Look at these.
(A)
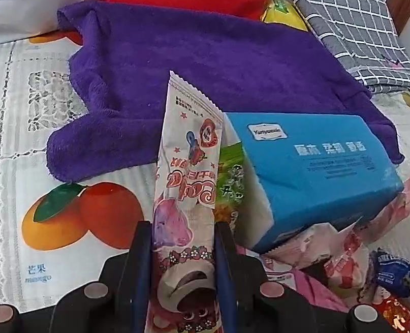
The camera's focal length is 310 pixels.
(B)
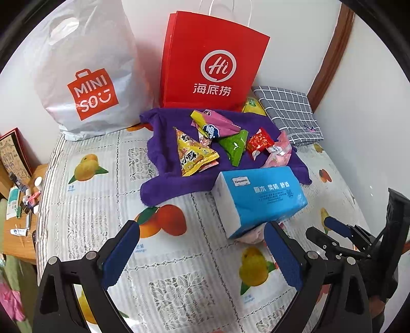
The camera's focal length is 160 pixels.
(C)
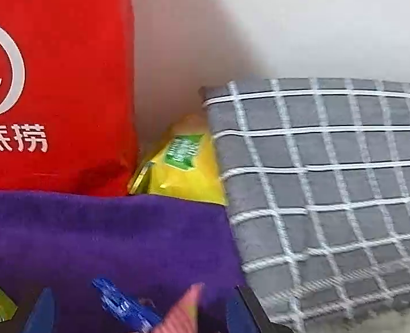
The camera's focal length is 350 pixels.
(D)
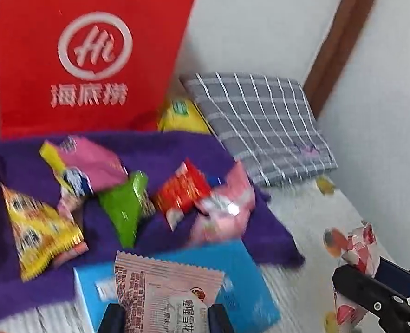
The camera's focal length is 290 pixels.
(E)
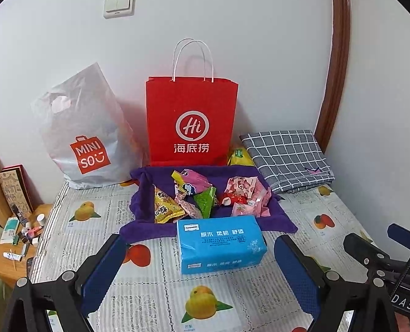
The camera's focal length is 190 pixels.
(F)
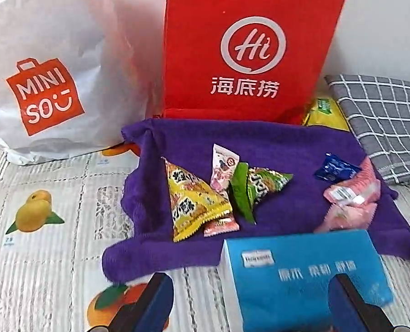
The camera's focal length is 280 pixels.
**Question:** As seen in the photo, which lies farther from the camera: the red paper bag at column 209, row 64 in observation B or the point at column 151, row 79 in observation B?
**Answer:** the point at column 151, row 79 in observation B

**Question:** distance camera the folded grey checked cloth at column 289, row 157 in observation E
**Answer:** about 608 millimeters

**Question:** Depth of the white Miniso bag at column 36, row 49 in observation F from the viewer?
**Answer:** about 249 millimeters

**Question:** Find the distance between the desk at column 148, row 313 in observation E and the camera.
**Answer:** about 221 millimeters

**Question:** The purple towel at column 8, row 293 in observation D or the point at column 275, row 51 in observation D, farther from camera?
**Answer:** the point at column 275, row 51 in observation D

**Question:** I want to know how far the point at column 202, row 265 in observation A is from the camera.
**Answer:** about 104 millimeters

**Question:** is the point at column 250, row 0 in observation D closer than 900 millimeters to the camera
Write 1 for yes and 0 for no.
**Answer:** 1

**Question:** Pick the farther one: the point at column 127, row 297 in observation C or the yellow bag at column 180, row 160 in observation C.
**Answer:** the yellow bag at column 180, row 160 in observation C

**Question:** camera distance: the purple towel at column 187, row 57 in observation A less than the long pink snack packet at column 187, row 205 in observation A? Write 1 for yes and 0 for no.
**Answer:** 0

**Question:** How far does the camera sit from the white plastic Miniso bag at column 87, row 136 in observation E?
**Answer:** about 372 millimeters

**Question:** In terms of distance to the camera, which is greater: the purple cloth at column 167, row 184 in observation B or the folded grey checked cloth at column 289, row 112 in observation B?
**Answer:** the folded grey checked cloth

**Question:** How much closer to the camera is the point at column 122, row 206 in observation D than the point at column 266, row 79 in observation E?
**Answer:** 317 millimeters

